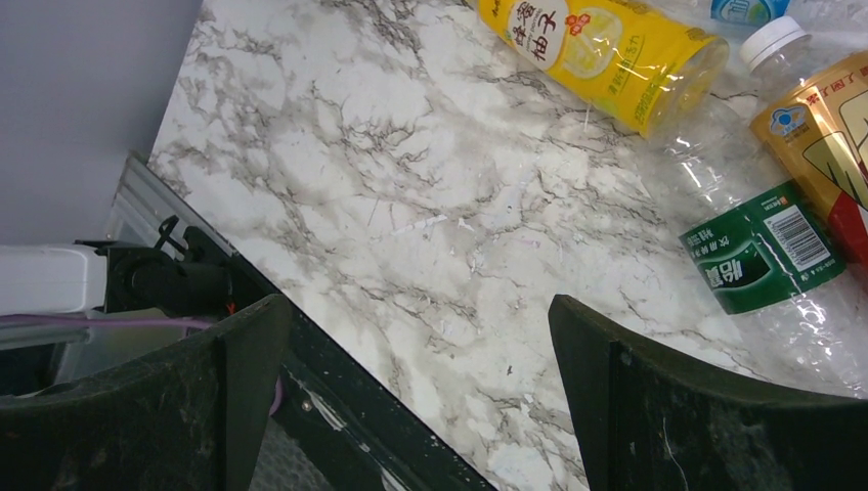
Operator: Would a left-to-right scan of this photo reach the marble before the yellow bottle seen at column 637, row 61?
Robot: yes
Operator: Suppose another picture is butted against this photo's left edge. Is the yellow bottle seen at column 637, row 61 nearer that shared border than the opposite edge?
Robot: no
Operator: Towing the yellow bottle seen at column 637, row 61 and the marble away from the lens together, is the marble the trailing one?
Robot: no
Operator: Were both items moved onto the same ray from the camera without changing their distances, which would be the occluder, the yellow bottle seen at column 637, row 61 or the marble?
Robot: the yellow bottle
